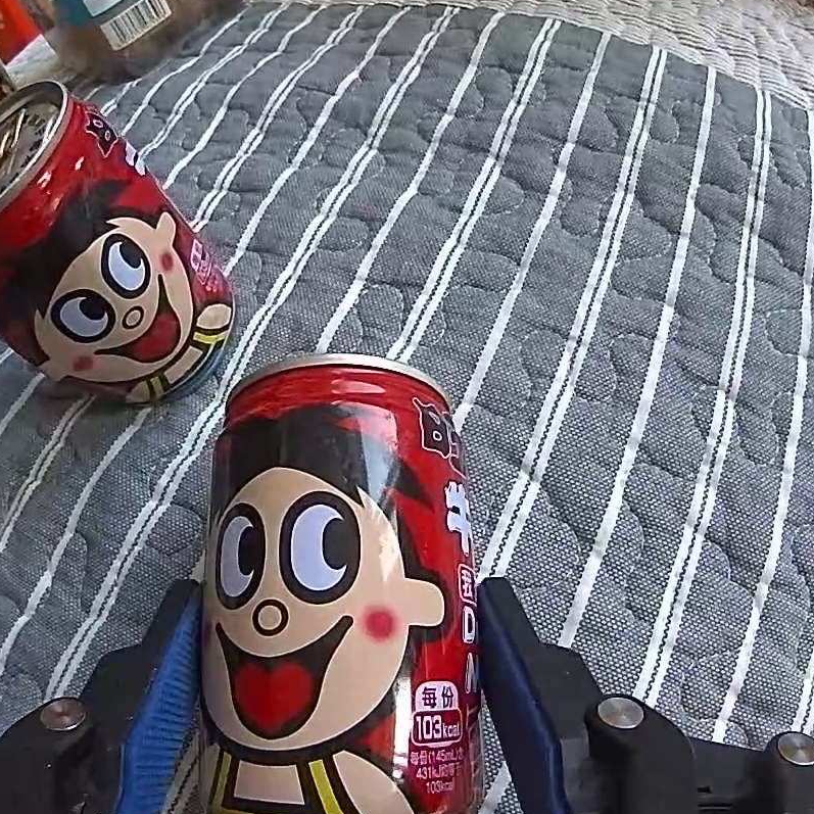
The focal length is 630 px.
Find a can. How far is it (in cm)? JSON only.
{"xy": [340, 625], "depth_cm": 9.3}
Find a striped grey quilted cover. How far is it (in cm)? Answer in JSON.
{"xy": [760, 372], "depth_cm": 14.1}
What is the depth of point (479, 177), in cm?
18.4
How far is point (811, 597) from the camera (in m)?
0.116
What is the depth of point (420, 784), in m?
0.087
